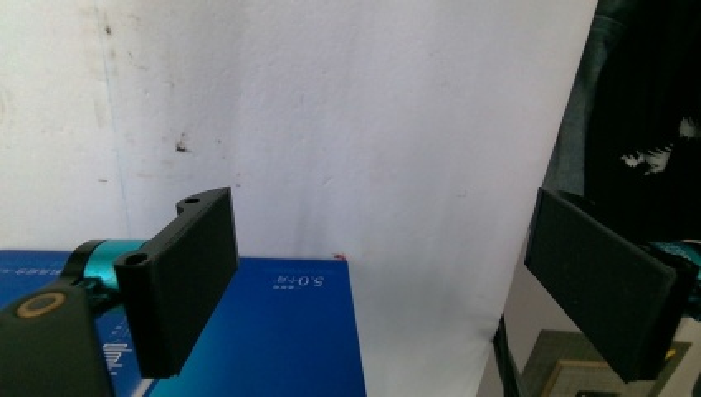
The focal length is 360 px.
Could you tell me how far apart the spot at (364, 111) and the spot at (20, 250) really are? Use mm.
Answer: 259 mm
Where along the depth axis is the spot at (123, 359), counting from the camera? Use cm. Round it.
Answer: 17 cm
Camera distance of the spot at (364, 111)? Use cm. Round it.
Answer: 24 cm
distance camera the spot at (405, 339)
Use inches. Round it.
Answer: 12 in
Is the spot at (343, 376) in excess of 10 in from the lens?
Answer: Nope
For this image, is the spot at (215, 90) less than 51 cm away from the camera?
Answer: Yep
